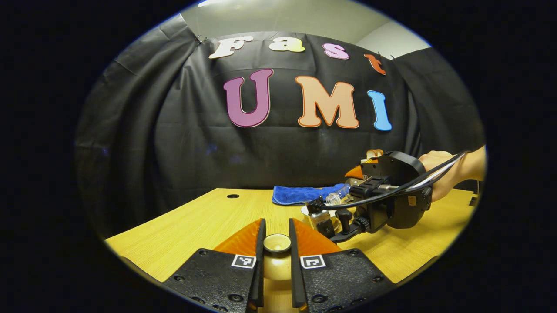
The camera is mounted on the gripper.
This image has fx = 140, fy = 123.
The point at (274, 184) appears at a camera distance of 26 in.
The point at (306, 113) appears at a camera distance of 24 in.
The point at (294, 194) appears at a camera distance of 18 in.
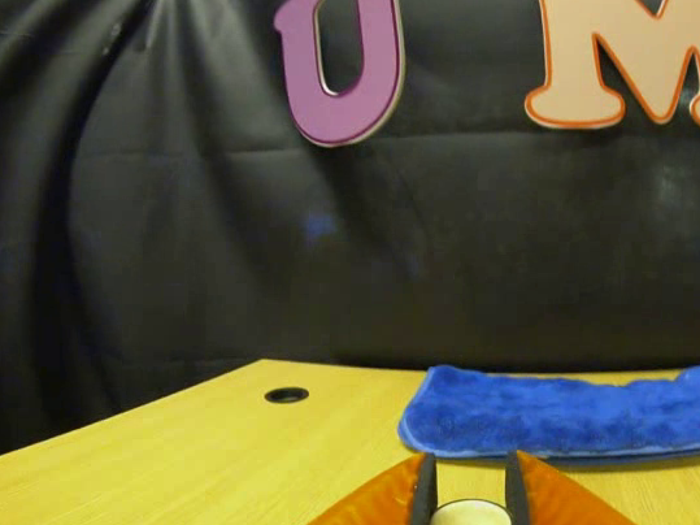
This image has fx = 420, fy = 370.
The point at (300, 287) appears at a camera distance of 23 in.
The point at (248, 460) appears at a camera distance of 12 in.
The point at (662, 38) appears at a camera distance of 13 in.
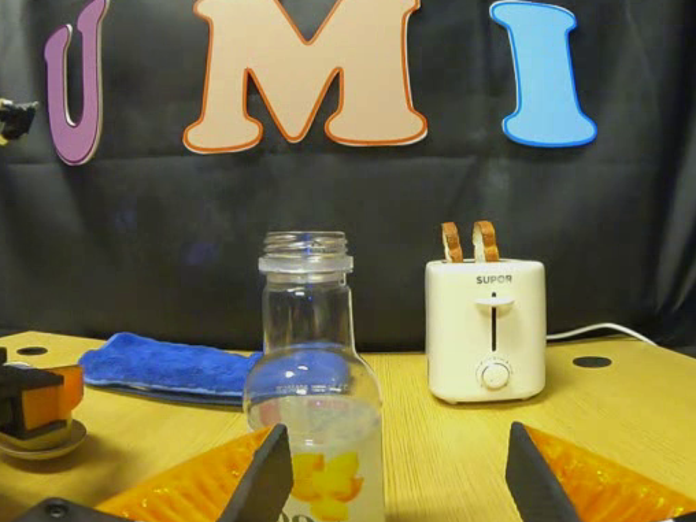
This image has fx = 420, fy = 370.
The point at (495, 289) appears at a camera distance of 16 in.
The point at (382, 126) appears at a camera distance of 22 in.
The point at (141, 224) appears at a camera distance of 24 in.
